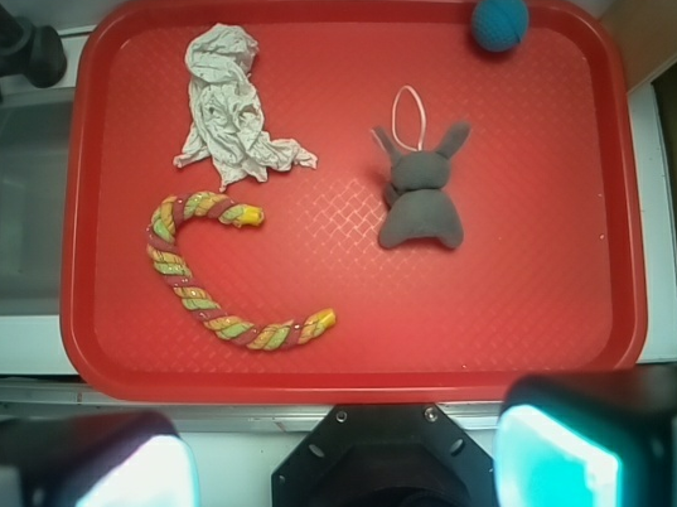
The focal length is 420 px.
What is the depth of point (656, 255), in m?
0.311
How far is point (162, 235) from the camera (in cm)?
28.2
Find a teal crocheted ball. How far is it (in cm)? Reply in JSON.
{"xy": [499, 19], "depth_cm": 28.6}
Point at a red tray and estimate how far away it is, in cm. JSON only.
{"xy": [560, 309], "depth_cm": 29.8}
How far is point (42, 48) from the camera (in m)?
0.293
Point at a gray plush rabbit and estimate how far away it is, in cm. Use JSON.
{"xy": [421, 196], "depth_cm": 26.9}
